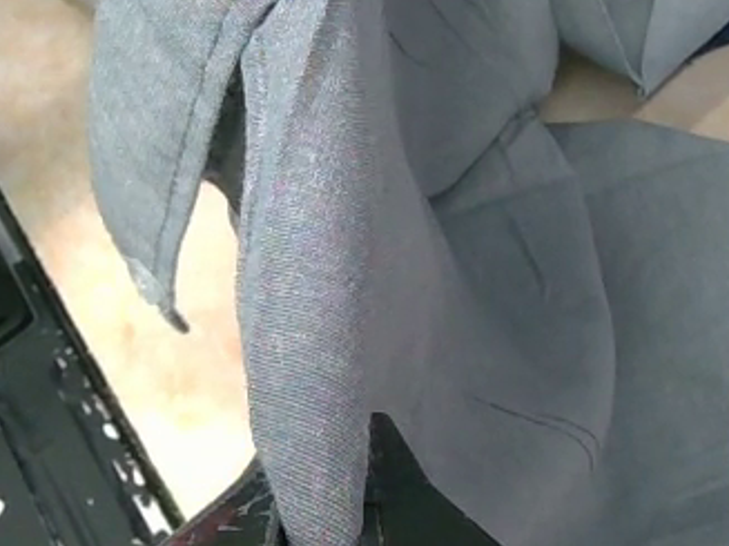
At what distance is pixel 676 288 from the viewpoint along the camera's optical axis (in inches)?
17.05

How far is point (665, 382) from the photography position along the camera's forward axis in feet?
1.38

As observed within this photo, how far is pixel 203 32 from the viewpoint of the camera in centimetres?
13.1

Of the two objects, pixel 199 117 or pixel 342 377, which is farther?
pixel 199 117

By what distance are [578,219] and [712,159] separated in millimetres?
79

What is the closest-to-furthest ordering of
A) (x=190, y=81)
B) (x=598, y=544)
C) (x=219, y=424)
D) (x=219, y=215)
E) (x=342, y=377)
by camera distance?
(x=342, y=377) < (x=190, y=81) < (x=598, y=544) < (x=219, y=424) < (x=219, y=215)

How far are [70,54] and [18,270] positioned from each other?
0.581 feet

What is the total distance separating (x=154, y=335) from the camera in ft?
1.77

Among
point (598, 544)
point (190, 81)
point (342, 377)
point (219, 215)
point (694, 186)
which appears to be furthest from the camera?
point (219, 215)

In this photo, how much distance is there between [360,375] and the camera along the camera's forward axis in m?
0.11

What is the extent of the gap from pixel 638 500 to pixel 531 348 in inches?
3.40

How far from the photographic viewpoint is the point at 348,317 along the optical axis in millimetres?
106

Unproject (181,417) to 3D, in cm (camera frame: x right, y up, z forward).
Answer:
(-10.8, -8.6, 51.4)

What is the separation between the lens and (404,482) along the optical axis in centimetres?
10.3

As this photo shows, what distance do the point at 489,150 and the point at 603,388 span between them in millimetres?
138

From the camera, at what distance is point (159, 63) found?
145mm

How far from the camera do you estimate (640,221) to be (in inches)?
17.78

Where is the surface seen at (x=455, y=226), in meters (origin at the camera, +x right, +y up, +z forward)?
(0.047, 0.024, 0.454)

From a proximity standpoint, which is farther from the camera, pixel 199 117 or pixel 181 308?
pixel 181 308

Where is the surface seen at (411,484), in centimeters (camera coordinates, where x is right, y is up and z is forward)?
(0.6, -2.5, 10.2)

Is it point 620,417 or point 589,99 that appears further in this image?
point 589,99

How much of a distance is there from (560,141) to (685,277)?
10.4 centimetres
